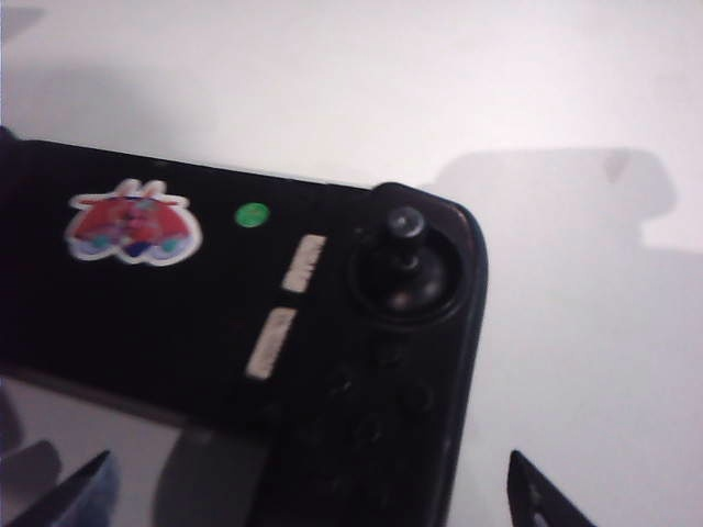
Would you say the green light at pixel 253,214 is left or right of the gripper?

Left.

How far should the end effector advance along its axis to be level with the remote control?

Approximately 40 millimetres.

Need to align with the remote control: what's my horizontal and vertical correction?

Left: 6 millimetres and up: 4 millimetres.

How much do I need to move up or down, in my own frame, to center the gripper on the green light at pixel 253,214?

Up: 15 millimetres.

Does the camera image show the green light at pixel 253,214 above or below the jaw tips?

Above.

